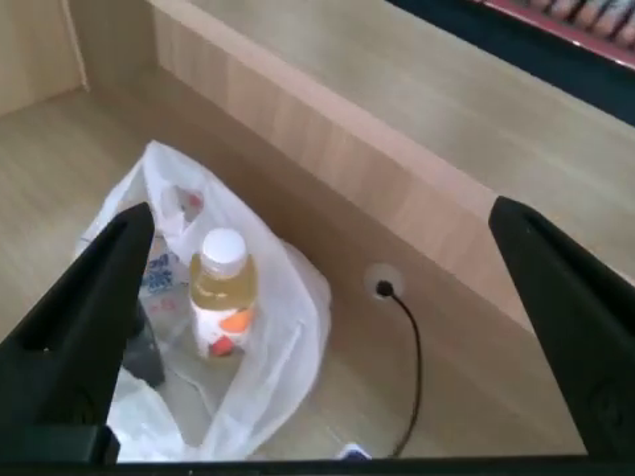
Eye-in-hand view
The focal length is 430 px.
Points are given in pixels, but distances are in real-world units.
The point at (345, 298) lies at a distance from the point at (154, 87) of about 482mm.
The additional distance from the camera to the point at (345, 298), beyond the point at (338, 405), is 82mm.
The point at (320, 398) sits 465mm from the camera.
